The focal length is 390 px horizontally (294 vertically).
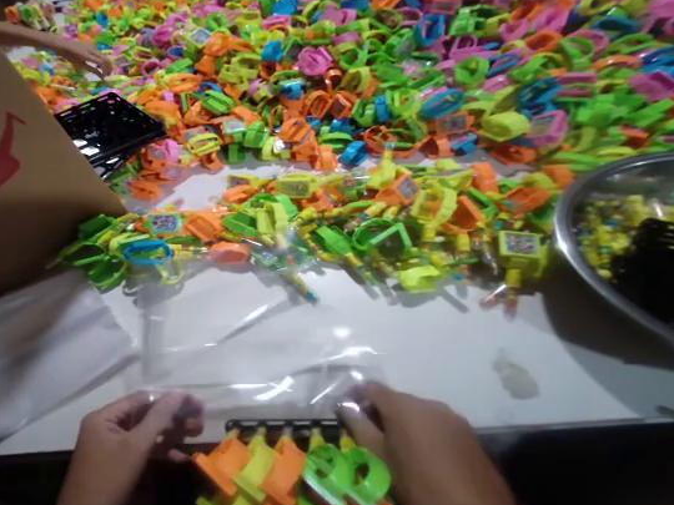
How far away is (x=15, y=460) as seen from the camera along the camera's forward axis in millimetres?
348

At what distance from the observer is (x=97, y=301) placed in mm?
461

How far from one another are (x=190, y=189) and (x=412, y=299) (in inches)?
15.93

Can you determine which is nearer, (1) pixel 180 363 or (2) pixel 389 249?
(1) pixel 180 363

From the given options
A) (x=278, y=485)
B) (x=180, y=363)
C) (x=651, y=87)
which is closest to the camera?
(x=278, y=485)

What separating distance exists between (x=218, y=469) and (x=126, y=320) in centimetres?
27.3

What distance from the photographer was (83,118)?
1.628 ft

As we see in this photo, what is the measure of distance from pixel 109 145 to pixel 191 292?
31.1cm

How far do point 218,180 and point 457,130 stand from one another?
0.388 meters

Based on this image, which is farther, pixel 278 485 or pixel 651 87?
pixel 651 87

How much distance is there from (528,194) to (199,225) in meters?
0.419

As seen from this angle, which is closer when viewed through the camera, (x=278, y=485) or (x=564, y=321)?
(x=278, y=485)

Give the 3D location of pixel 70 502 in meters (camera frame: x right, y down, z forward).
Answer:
(-0.198, 0.253, 0.266)

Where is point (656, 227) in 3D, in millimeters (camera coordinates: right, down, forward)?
(297, -36, 488)

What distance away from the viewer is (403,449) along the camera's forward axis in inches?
12.39

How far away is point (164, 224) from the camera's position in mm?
485

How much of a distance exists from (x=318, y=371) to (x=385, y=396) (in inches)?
3.81

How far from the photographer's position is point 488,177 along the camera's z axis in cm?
56.0

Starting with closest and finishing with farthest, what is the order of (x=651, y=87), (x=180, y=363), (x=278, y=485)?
(x=278, y=485) < (x=180, y=363) < (x=651, y=87)

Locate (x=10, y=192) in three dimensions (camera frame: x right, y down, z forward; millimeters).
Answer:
(-372, -92, 366)

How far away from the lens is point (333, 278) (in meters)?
0.515

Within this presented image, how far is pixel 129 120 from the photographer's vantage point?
0.535 metres

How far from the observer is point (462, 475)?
0.309 metres
